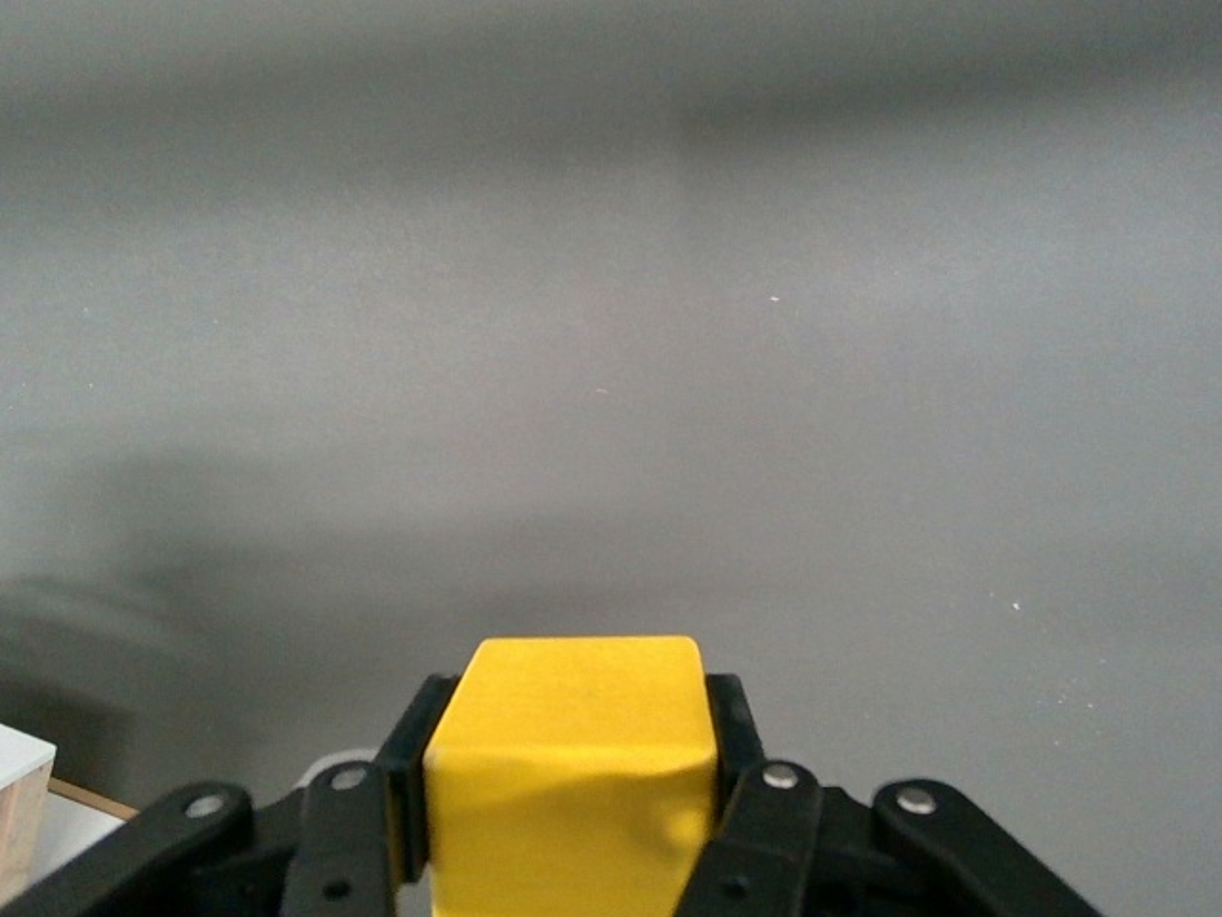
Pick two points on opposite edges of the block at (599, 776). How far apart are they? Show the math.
Physical size ≈ 4.8 cm
Endpoints: (426, 776), (715, 776)
Apparent size = 715 − 426 = 289 px
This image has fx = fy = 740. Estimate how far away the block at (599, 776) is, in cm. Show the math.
Distance = focal length × physical size ÷ apparent size = 740 × 4.8 ÷ 289 = 12.3 cm
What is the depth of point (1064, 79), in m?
0.425
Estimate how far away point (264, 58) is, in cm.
49.2
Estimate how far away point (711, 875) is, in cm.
8.6
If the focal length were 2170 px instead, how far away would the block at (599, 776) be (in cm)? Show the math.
Distance = focal length × physical size ÷ apparent size = 2170 × 4.8 ÷ 289 = 36.0 cm
